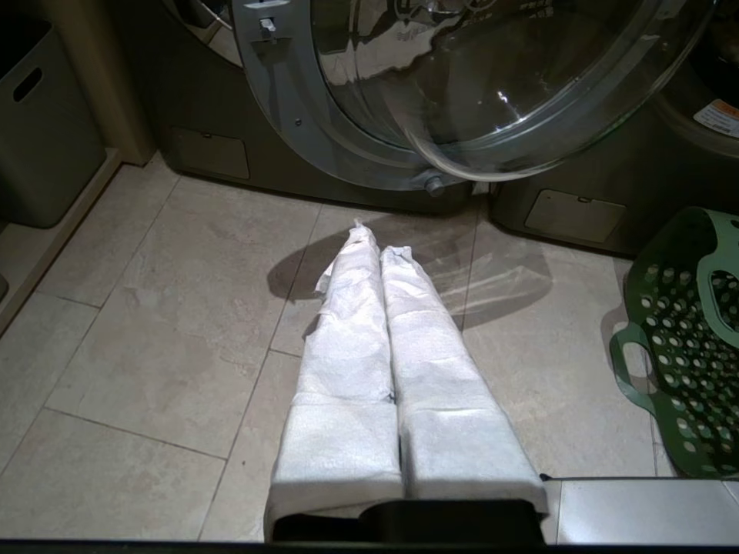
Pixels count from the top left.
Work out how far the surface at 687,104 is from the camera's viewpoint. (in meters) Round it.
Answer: approximately 0.84 meters
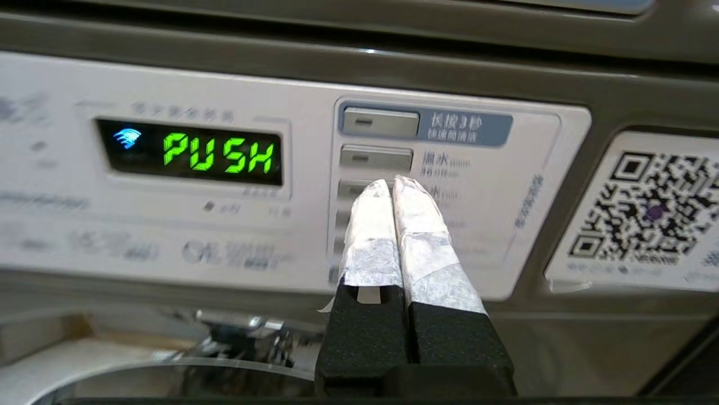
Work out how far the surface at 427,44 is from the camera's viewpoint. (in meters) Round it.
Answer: approximately 0.14 meters
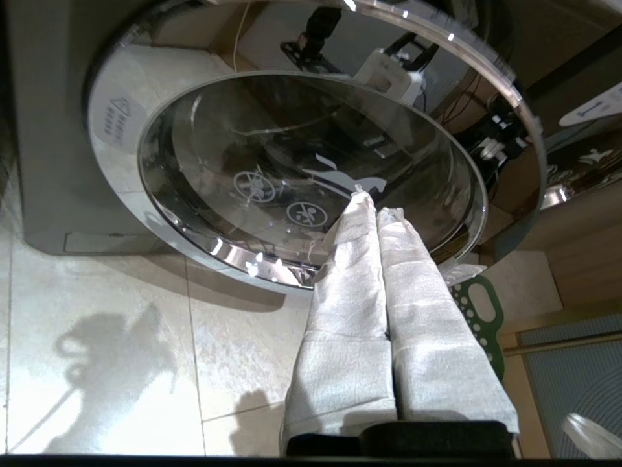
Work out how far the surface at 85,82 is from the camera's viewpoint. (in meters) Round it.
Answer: approximately 0.47 meters
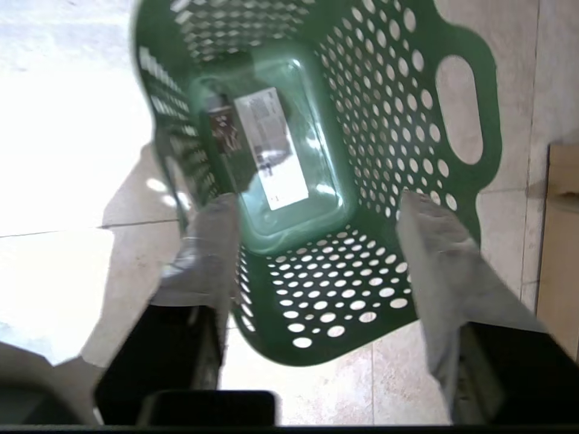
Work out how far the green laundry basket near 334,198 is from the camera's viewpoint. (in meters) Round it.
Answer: approximately 0.71 meters
